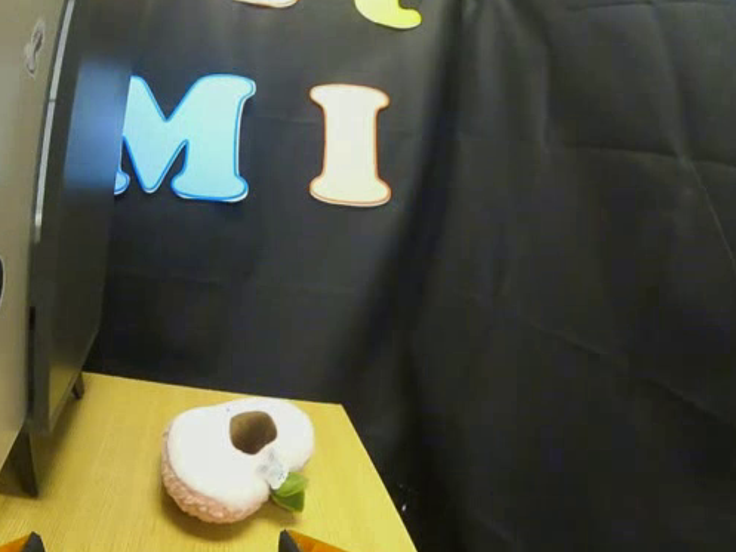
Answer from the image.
1. Please tell me the depth of the spot at pixel 387,126 as seen from the camera.
(A) 0.476 m
(B) 0.933 m
B
2. does the spot at pixel 473,419 exceed 2 m in distance from the camera
(A) No
(B) Yes
A
3. From the spot at pixel 209,321, how far is the spot at pixel 25,521?
(A) 1.211 m
(B) 0.807 m
(C) 0.359 m
(D) 0.538 m
D
4. Find which of the spot at pixel 209,321 and the spot at pixel 25,521 lies farther from the camera.
(A) the spot at pixel 25,521
(B) the spot at pixel 209,321
B
